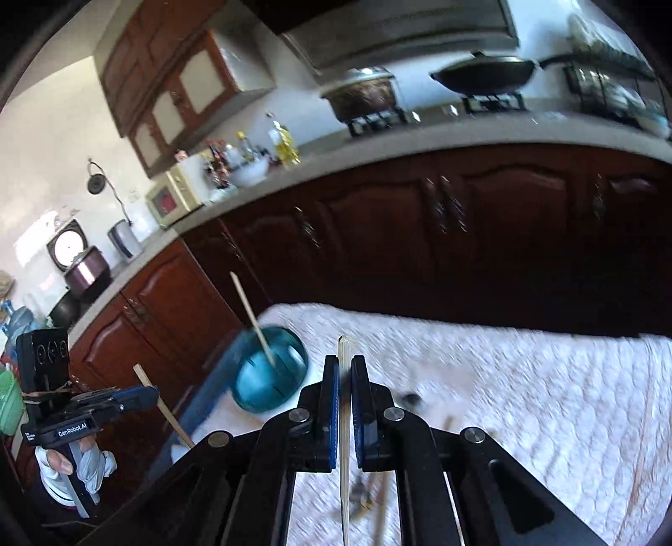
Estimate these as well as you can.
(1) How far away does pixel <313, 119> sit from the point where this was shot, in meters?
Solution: 1.008 m
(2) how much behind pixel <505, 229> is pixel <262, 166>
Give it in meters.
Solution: 0.274 m
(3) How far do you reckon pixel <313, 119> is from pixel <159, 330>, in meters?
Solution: 1.243 m
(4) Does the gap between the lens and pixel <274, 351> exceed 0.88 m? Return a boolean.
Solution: false
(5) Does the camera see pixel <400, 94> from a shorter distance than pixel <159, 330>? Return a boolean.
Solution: true
